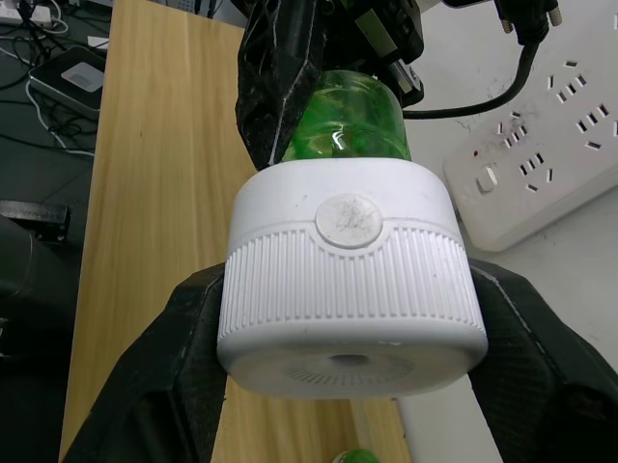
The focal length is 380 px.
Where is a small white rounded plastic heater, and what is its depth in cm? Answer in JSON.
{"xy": [351, 301], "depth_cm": 6.3}
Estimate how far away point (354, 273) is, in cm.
6.5
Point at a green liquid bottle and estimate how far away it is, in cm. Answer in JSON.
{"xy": [352, 120], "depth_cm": 10.0}
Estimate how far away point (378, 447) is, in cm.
34.7
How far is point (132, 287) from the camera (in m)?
0.322
